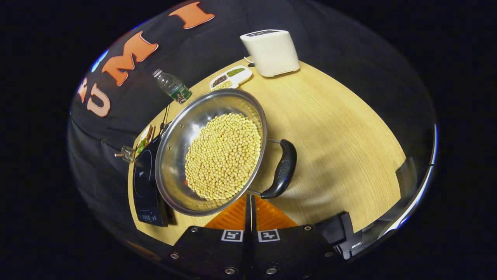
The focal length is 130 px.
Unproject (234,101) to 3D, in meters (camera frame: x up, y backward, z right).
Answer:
(0.095, -0.235, -0.031)

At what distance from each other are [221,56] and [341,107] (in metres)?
0.644

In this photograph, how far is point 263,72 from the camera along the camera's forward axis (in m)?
0.297

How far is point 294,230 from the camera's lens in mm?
60

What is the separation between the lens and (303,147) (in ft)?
0.642

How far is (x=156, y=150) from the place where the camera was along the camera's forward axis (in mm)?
308

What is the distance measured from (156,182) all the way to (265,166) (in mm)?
285

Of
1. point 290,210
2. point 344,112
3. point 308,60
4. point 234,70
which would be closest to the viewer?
point 290,210

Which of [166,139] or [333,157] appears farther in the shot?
[166,139]

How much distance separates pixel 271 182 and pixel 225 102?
0.202m

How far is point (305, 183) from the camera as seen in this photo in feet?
0.550

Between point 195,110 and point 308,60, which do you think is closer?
point 195,110

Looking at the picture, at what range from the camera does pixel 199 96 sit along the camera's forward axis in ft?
1.498

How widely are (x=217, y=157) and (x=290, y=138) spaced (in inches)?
5.61

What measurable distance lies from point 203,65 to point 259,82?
1.425 ft

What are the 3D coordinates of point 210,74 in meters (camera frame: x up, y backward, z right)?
(0.441, -0.589, -0.222)

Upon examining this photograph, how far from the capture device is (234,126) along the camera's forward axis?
9.85 inches

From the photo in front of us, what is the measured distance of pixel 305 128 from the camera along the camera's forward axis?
0.211m

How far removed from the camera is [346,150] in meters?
0.160

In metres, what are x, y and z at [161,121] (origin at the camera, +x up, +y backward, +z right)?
(0.127, -0.519, -0.457)

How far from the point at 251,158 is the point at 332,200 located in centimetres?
15.2

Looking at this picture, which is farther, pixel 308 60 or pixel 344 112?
pixel 308 60

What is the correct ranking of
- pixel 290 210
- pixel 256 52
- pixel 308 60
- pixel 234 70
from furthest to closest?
pixel 308 60, pixel 234 70, pixel 256 52, pixel 290 210
